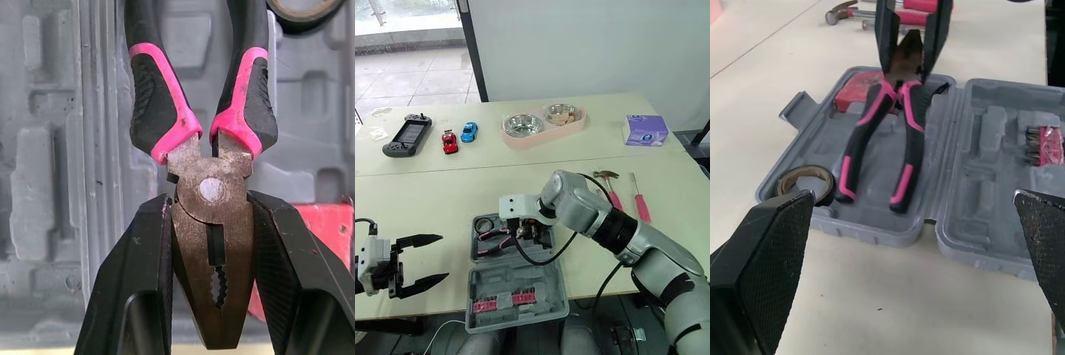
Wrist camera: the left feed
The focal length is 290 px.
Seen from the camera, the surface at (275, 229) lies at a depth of 7.0 centimetres.
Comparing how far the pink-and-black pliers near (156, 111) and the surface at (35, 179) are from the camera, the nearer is the pink-and-black pliers near (156, 111).
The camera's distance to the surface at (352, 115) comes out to 13.3 centimetres.
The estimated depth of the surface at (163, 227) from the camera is 7.6 centimetres.
